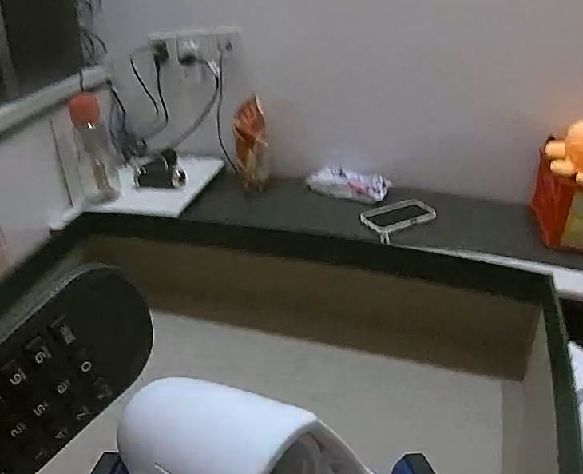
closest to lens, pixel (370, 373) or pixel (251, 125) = pixel (370, 373)
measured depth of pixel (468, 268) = 235 millimetres
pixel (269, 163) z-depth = 1255 millimetres
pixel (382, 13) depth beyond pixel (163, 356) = 761 millimetres
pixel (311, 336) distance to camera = 261 millimetres
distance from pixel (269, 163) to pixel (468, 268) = 1050 millimetres
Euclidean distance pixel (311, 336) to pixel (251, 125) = 919 millimetres
